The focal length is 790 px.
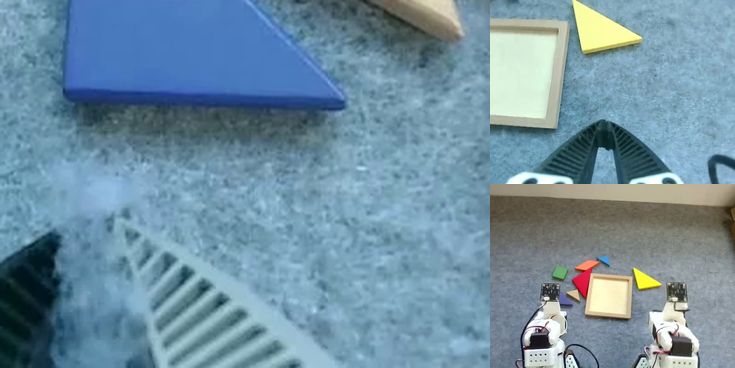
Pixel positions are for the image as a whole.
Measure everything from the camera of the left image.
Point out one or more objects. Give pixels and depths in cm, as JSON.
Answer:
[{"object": "dark blue triangle", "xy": [161, 21], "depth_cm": 12.3}]

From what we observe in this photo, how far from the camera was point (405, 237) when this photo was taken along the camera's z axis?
135mm

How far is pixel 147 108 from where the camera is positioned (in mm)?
131

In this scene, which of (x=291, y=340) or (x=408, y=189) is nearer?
(x=291, y=340)

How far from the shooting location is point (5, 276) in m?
0.109

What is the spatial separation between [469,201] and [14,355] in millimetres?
78

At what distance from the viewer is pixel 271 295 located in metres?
0.133

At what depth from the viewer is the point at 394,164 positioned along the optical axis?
135 mm

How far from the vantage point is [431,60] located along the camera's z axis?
136 millimetres

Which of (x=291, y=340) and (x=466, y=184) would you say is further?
(x=466, y=184)

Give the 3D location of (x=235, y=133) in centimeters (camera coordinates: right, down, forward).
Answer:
(-0.1, -0.8, 13.3)

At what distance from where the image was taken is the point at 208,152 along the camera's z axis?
132mm

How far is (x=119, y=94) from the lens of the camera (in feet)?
0.404

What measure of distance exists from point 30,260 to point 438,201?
0.067 m

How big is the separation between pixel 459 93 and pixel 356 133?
0.018 meters

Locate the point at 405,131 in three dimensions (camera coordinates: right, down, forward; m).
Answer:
(0.026, -0.009, 0.135)

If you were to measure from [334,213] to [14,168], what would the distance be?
0.054m
